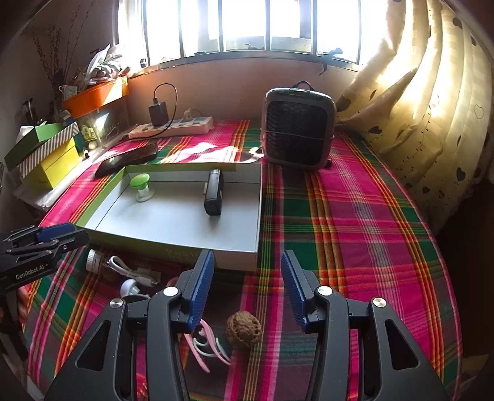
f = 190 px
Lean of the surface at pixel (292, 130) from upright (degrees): 9°
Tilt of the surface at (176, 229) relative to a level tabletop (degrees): 2°
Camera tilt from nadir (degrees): 49°
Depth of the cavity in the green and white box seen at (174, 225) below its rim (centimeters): 3.4 centimeters
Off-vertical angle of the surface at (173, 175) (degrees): 4°
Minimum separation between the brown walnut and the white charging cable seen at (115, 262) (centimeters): 7.7 centimeters
